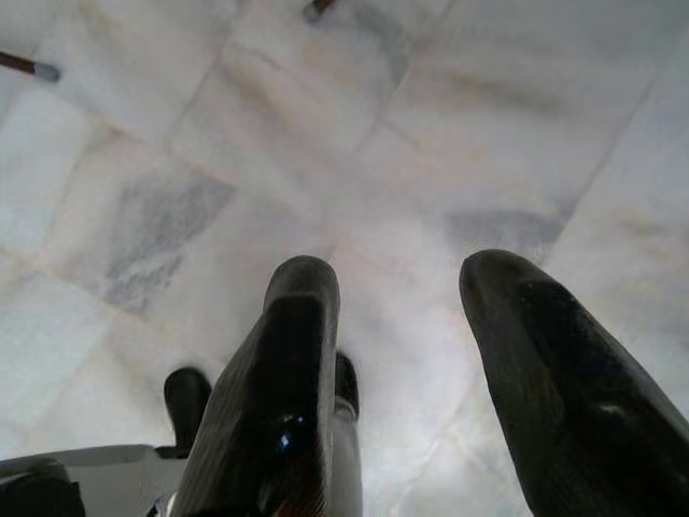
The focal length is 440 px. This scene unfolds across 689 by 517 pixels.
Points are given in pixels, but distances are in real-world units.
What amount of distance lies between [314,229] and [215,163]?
0.19 metres

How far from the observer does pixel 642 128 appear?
649mm

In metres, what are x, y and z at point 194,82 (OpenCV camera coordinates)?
(-0.242, -0.274, 0.682)

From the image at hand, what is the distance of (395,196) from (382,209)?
0.091ft

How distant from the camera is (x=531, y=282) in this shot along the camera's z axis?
0.08 meters

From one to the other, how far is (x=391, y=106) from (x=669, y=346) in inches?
21.19

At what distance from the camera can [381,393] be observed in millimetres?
638

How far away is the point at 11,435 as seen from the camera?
0.66 metres

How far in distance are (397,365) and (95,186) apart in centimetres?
54.5

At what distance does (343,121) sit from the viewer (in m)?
0.67

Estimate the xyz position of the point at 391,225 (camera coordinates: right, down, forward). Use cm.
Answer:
(6.7, -4.5, 65.3)

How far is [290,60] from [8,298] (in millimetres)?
577

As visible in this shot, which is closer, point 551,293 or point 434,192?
point 551,293

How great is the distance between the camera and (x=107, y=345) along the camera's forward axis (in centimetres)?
65.8

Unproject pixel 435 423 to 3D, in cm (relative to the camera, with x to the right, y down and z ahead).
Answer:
(12.9, 24.5, 63.1)

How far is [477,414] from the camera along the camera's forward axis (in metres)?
0.63

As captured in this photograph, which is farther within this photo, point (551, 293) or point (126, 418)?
point (126, 418)

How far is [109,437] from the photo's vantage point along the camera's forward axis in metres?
0.65

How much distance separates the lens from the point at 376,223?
654 millimetres

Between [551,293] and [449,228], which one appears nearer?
[551,293]

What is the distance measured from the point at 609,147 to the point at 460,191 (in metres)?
0.23
